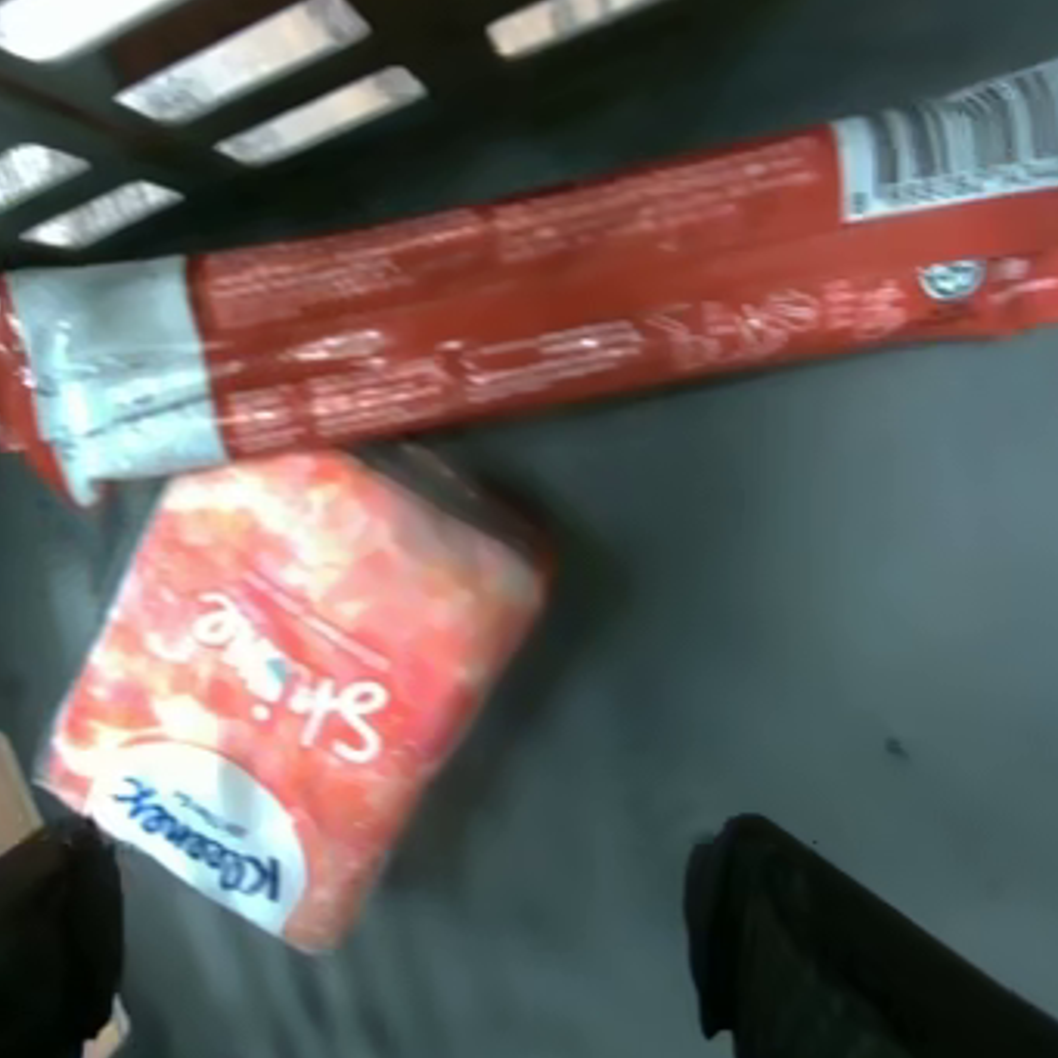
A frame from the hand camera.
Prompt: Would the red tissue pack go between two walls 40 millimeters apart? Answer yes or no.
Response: no

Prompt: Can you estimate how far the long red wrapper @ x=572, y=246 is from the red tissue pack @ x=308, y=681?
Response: 69 millimeters

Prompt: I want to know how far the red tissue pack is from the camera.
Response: 143 millimeters

